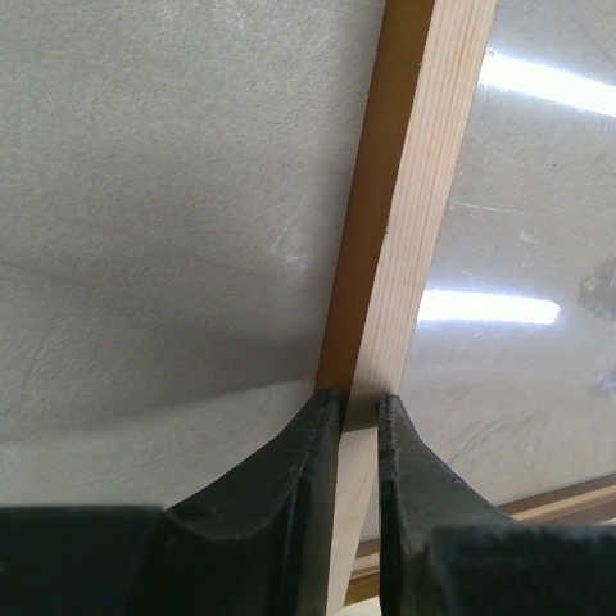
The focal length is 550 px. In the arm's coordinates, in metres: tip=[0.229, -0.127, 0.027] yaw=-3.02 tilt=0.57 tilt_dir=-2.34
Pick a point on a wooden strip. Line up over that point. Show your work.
Wooden strip: at (434, 32)
Going straight down, the gripper lands at: (335, 371)
Offset right in the picture ≈ 0.018 m
Offset up in the picture ≈ 0.089 m
Picture right, in the arm's axes = (cos(yaw), sin(yaw)) = (cos(-3.02), sin(-3.02)) = (-0.993, -0.121)
Picture up, in the arm's axes = (-sin(yaw), cos(yaw)) = (0.121, -0.993)
Move = offset right · picture right + offset up · picture up = 0.018 · (-0.993, -0.121) + 0.089 · (0.121, -0.993) = (-0.007, -0.091) m
New position = tip + move = (0.229, -0.127) + (-0.007, -0.091) = (0.222, -0.218) m
Length of the move = √((-0.007)² + (-0.091)²) = 0.091 m
Lined up before the move (within 0.02 m)? 0.091 ≥ 0.02, so no
